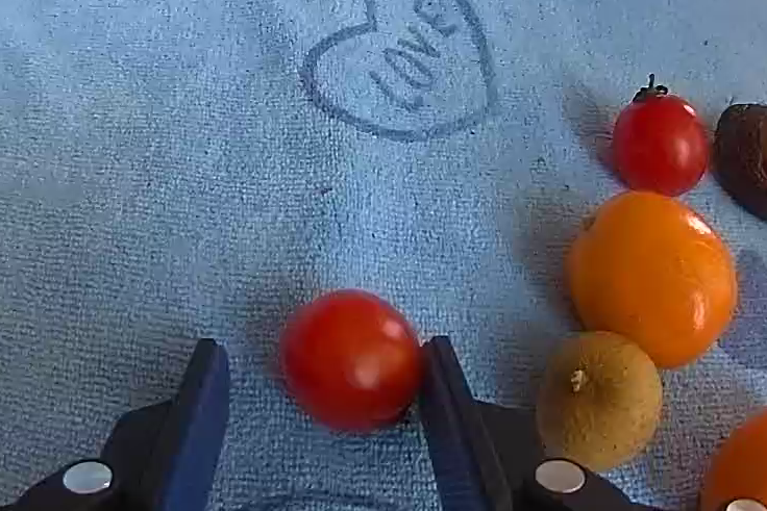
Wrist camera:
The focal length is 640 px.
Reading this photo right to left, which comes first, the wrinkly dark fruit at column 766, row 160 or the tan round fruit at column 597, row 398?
The wrinkly dark fruit
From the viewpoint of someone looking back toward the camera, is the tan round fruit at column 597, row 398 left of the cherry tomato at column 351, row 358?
Yes
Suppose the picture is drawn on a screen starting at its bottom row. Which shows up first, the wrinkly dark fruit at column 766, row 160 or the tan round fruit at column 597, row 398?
The tan round fruit
